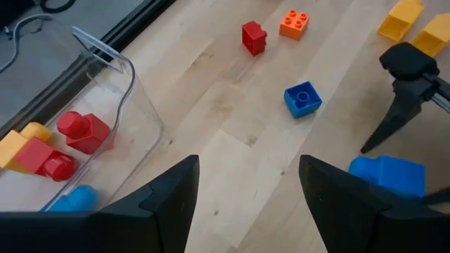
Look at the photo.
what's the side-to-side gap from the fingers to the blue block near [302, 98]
right: 81 mm

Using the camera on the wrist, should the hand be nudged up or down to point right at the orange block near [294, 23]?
up

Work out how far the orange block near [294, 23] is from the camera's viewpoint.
317 mm

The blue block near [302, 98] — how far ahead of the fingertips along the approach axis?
174 mm

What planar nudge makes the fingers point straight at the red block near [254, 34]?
right: 25 mm, up: 69 mm

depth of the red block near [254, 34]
299 mm

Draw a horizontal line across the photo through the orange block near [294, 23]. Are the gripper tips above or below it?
below

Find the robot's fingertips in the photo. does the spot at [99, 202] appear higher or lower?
lower

